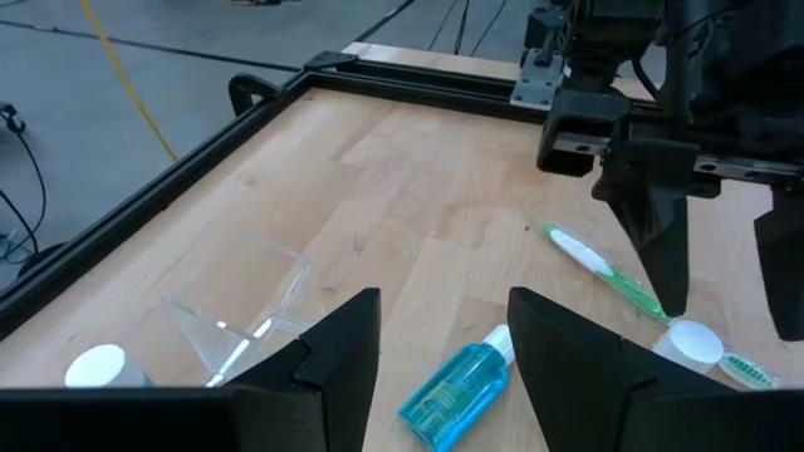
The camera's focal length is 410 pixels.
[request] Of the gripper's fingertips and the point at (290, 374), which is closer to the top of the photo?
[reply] The gripper's fingertips
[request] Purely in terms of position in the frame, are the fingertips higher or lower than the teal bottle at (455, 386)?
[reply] Higher
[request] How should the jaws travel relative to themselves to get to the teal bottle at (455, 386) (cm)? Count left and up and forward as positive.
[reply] [-1.9, -11.3, 9.8]
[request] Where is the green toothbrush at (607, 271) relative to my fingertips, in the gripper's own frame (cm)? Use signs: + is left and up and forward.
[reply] [-14.6, -8.3, 18.9]
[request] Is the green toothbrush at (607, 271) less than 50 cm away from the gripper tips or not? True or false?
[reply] True
